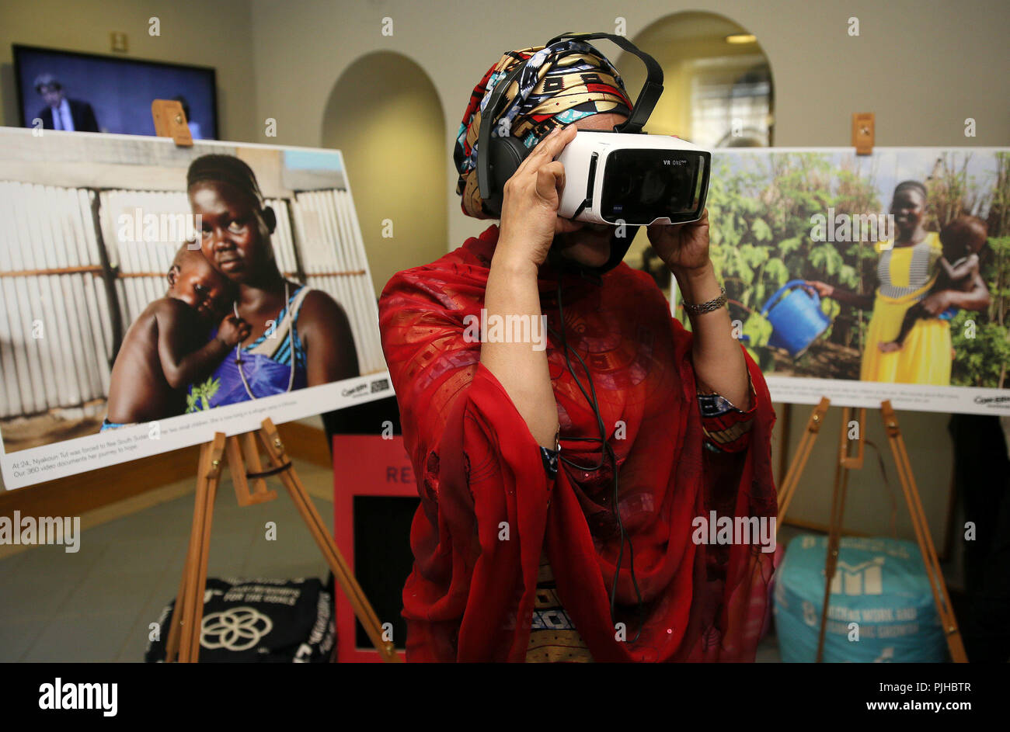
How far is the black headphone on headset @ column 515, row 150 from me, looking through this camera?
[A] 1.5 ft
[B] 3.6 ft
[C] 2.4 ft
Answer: [B] 3.6 ft
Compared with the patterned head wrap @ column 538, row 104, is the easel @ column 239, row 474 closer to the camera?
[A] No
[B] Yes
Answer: [A] No
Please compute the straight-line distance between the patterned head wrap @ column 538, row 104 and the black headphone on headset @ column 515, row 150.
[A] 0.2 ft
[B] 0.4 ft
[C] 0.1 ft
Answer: [A] 0.2 ft
